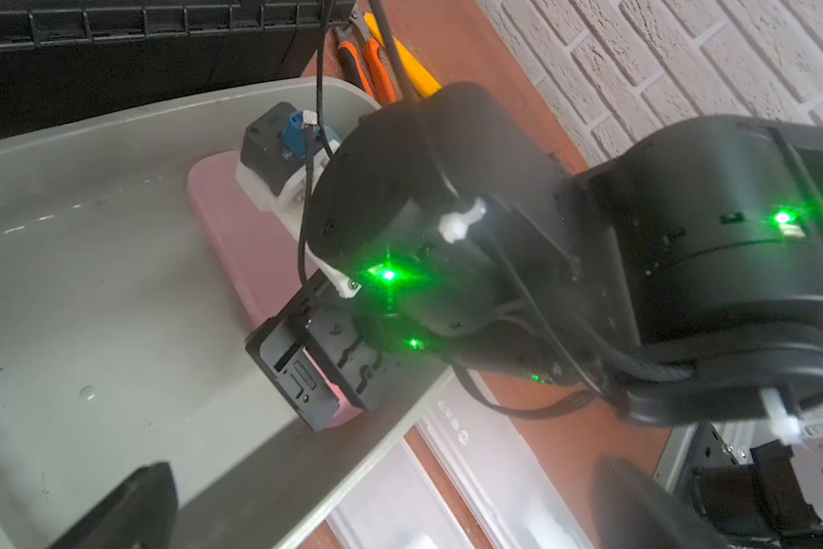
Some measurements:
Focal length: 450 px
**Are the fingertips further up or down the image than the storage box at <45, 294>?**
down

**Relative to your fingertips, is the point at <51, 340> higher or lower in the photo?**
higher

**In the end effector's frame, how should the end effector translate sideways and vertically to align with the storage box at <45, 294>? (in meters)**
left: 0.206 meters, down: 0.071 meters

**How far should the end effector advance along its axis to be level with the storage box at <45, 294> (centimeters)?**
16.2 centimeters

